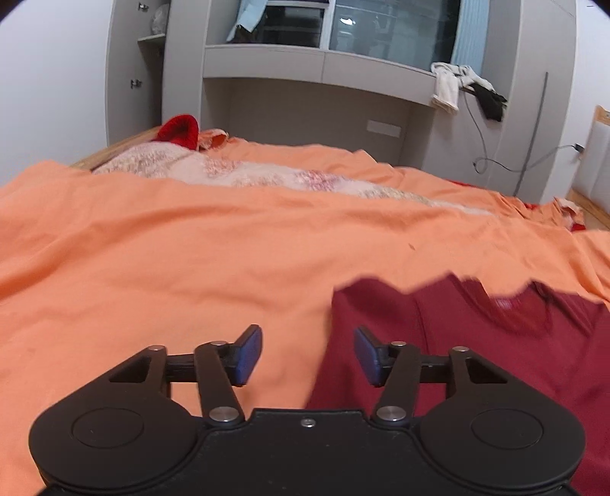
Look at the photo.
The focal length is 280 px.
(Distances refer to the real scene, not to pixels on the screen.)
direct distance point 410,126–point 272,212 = 1908 millimeters
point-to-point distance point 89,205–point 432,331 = 448 millimeters
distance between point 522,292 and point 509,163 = 1661 millimeters
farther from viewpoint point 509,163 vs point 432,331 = point 509,163
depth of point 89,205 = 301 millimeters
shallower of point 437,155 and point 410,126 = point 437,155
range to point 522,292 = 322 millimeters
